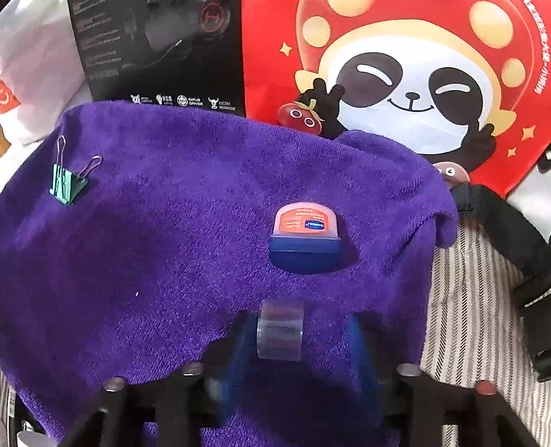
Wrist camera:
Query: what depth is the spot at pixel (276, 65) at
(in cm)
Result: 15.6 centimetres
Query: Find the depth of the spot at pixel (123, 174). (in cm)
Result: 18.6 centimetres
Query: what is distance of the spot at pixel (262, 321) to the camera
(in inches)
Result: 4.0 inches
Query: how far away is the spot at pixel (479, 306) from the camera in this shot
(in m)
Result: 0.129 metres
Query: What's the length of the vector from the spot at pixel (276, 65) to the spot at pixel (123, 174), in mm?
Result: 139 millimetres
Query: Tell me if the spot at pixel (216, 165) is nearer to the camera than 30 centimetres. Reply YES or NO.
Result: YES
